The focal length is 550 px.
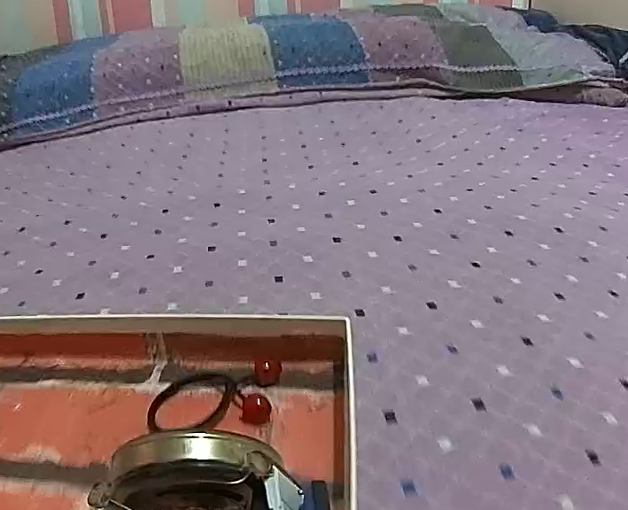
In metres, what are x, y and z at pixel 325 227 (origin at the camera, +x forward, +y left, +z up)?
(0.502, -0.011, 0.026)

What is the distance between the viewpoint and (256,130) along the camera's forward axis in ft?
2.704

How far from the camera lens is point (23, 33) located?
1.411m

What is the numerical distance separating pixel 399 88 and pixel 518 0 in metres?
0.888

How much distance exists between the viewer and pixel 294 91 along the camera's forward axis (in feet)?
3.150

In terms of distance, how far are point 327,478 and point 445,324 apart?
6.10 inches

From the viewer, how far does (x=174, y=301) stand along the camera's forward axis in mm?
405

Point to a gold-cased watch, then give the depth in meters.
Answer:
(193,482), 0.110 meters

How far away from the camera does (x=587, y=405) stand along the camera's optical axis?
29.3 cm

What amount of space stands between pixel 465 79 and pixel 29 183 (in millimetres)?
793

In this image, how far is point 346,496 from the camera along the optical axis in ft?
0.719

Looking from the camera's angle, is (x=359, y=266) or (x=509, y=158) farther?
(x=509, y=158)

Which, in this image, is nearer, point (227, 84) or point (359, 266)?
point (359, 266)

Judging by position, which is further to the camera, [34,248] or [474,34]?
[474,34]

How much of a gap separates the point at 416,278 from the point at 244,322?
6.10 inches

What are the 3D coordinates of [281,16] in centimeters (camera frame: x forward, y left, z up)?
(139.0, 7.8, 65.4)

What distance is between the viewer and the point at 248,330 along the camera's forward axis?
330 mm

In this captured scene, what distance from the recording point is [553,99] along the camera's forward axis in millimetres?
1037
